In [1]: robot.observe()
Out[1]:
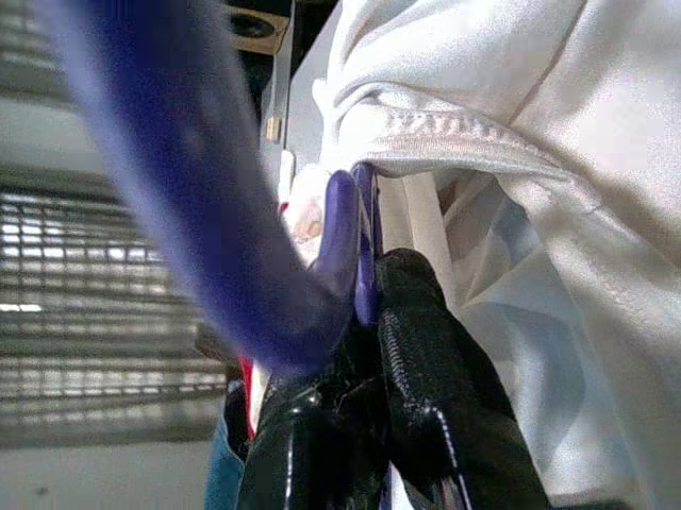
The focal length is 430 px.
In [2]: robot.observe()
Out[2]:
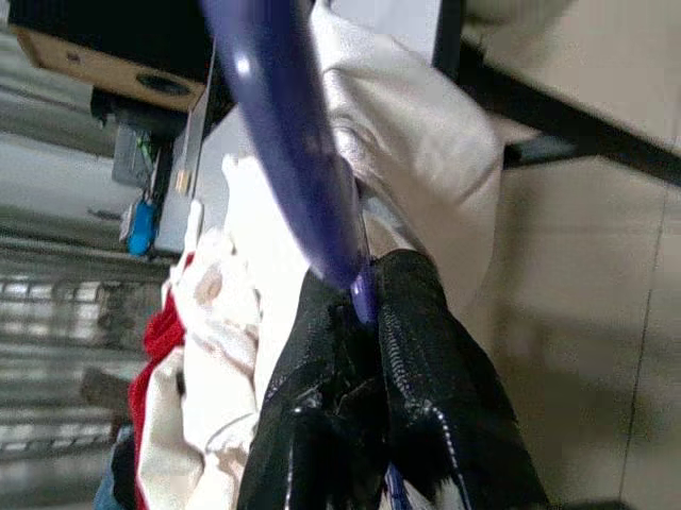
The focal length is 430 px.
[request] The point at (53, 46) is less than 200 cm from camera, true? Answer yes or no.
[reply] Yes.
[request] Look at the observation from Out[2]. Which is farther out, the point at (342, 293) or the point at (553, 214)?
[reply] The point at (553, 214).
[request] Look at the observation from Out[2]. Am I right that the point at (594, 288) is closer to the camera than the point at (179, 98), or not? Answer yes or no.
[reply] Yes.
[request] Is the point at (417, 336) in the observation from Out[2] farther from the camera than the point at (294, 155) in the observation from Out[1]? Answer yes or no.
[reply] No.
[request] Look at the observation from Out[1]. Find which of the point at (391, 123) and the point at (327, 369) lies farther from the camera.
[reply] The point at (391, 123).
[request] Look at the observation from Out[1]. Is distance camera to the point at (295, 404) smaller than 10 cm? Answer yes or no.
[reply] Yes.
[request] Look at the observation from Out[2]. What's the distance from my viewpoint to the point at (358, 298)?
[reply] 7.1 cm.
